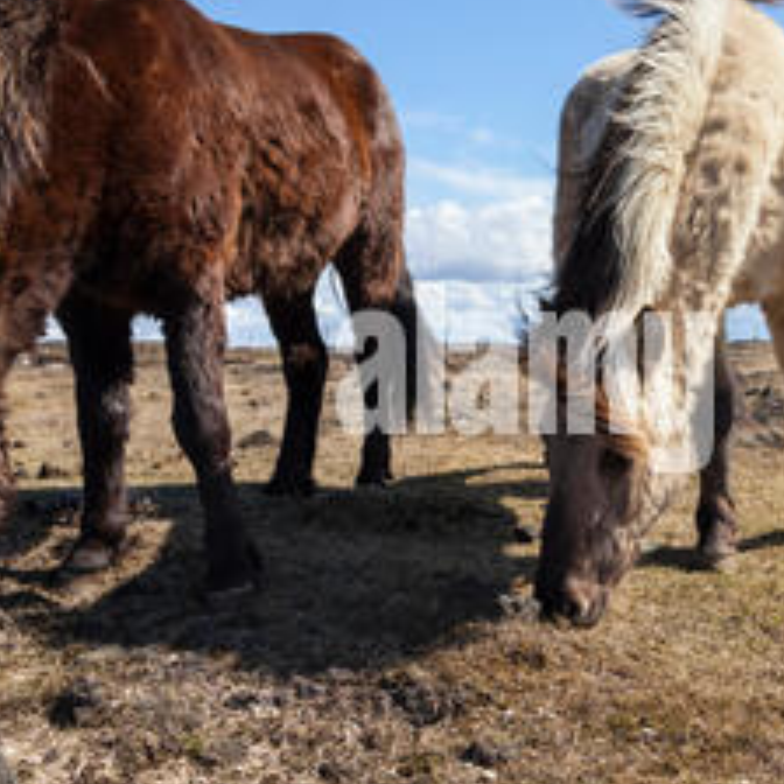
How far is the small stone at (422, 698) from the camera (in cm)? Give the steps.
Edge pixels: (380, 684), (464, 709)
Actual span ~ 30.0 cm
Span in the image = sqrt((464 - 380)**2 + (709 - 684)**2) = 88 px
Focal length ~ 920 px
Distance = focal length * actual span / span in the image = 920 * 30.0 / 88 = 313.6 cm
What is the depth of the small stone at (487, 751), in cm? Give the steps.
Edge pixels: (459, 753), (515, 753)
Actual span ~ 17.5 cm
Span in the image = 515 - 459 = 56 px
Distance = focal length * actual span / span in the image = 920 * 17.5 / 56 = 287.5 cm
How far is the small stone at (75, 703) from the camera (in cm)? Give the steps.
Edge pixels: (48, 703), (110, 703)
Actual span ~ 20.7 cm
Span in the image = 110 - 48 = 62 px
Distance = focal length * actual span / span in the image = 920 * 20.7 / 62 = 307.2 cm
